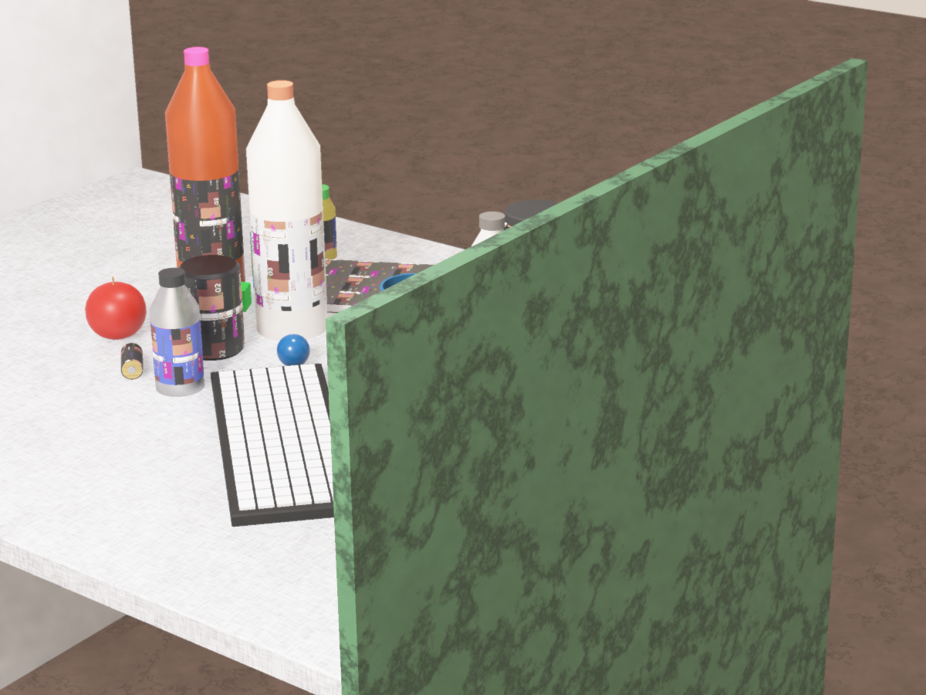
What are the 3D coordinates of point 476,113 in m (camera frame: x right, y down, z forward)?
(0.039, -0.678, 5.825)

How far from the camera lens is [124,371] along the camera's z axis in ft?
7.711

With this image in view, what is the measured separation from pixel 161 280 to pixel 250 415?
0.624ft

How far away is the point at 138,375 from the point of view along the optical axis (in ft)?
7.728

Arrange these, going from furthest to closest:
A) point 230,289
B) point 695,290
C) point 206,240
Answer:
point 206,240
point 230,289
point 695,290

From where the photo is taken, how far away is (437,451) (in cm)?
175.9

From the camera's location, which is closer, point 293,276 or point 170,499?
point 170,499

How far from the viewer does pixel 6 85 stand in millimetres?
2830

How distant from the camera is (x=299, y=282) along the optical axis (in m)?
2.426

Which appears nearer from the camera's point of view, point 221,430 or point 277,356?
point 221,430

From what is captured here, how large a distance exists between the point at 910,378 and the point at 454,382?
2529 millimetres

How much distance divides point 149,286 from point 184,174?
0.573ft

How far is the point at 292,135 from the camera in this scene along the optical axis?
2.366 metres

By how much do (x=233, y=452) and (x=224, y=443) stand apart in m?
0.029

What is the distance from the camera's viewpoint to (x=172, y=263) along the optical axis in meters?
2.699

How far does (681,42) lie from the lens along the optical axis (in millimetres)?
6510

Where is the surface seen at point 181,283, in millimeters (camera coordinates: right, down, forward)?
(-318, -72, 2276)

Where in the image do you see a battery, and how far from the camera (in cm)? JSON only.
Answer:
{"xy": [131, 361], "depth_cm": 234.7}

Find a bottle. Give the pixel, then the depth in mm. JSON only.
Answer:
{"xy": [176, 337], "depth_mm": 2282}
